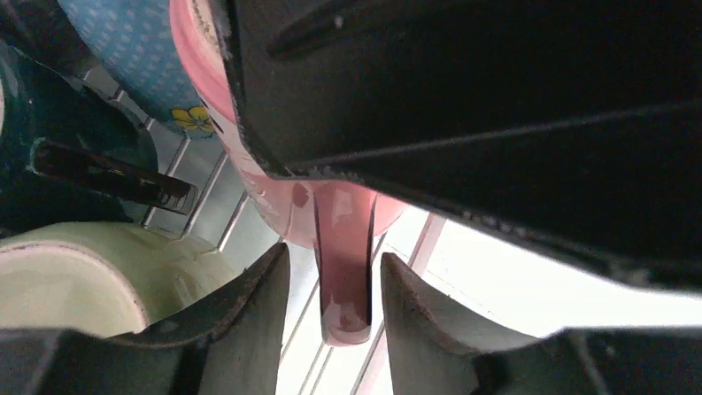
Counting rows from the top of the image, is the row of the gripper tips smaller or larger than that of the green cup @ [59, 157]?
larger
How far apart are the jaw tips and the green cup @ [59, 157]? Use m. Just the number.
0.104
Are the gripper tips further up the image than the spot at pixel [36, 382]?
yes
